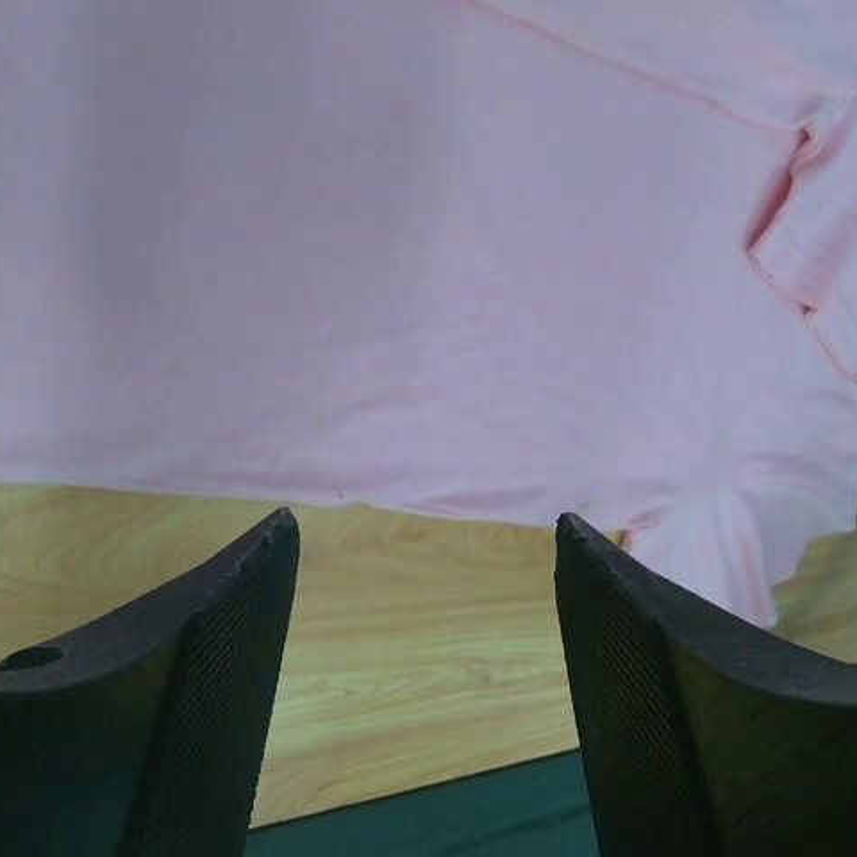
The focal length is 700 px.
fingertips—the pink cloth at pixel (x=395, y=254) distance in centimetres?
Something like 16.5 cm.
